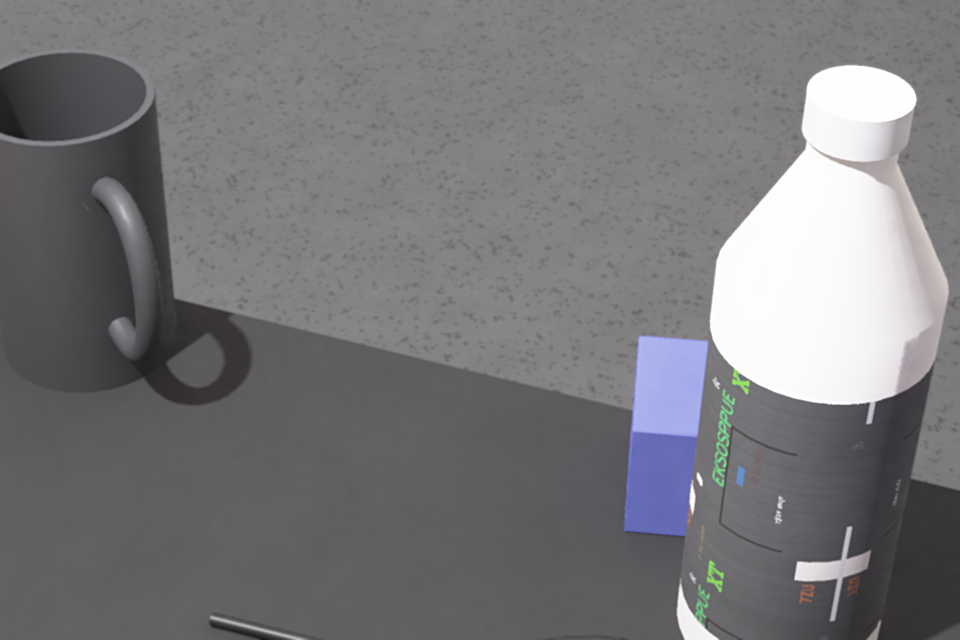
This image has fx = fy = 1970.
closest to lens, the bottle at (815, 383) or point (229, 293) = bottle at (815, 383)
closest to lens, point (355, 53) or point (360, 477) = point (360, 477)
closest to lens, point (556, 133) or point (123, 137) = point (123, 137)
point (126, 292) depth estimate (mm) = 751
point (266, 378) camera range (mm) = 780
